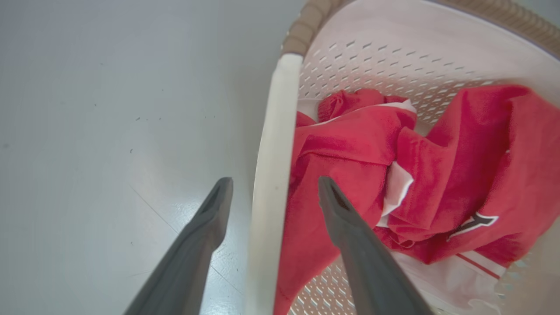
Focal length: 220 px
The distance between the lens and the point at column 252, row 22 is 0.23 metres.
The point at column 176, row 146 is at a depth of 0.21 metres.
The range from the camera to the point at column 261, row 47 is 0.23 metres.
The point at column 176, row 146 and the point at column 252, row 22 sit about 0.16 metres from each other.
